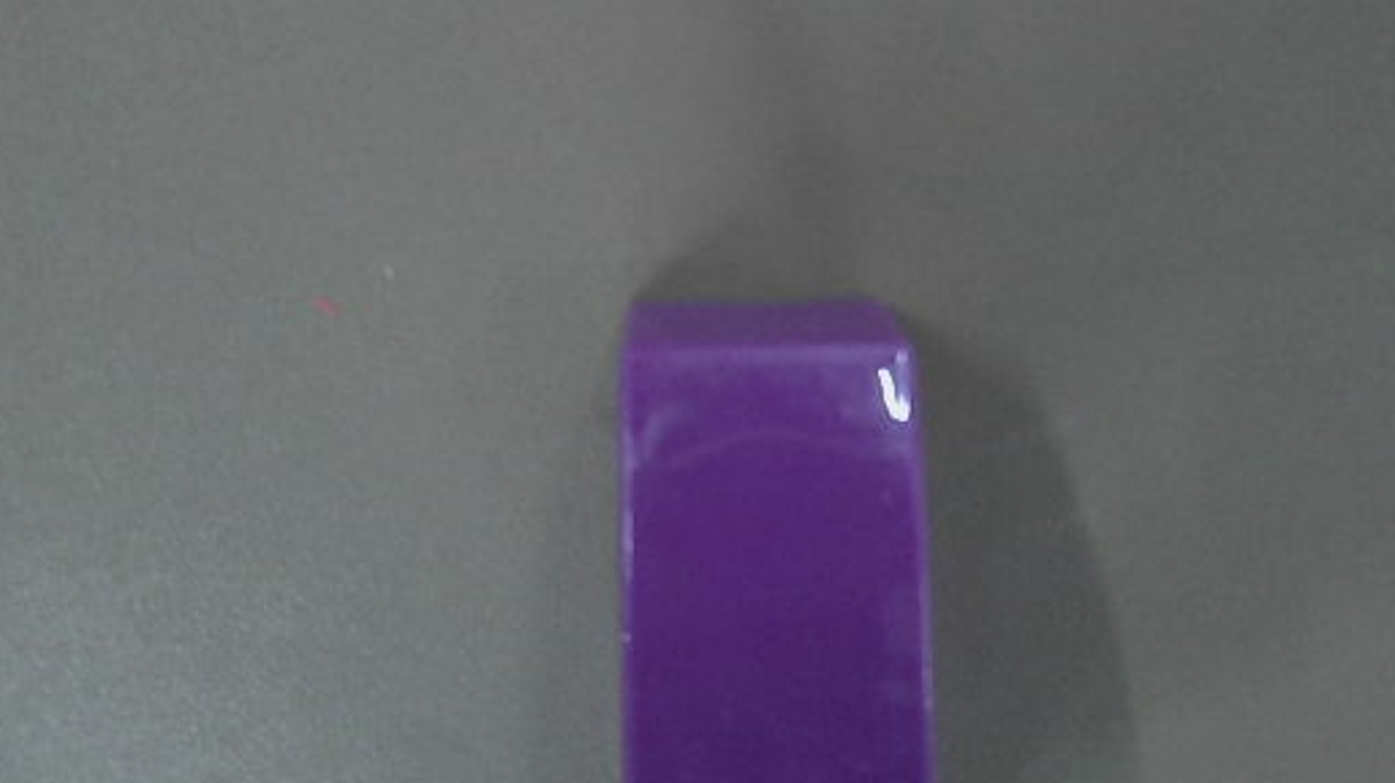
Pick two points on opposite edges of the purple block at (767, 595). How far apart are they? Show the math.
Real size ≈ 3.3 cm
Edges: (626, 595), (925, 595)
Apparent size = 925 − 626 = 299 px
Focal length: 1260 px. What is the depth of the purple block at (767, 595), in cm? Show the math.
Distance from the camera = focal length × real size ÷ apparent size = 1260 × 3.3 ÷ 299 = 13.9 cm
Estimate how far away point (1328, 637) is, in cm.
17.3
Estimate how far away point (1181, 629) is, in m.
0.17
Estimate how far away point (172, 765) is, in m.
0.18
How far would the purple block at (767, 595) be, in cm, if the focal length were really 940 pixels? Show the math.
Distance from the camera = focal length × real size ÷ apparent size = 940 × 3.3 ÷ 299 = 10.4 cm
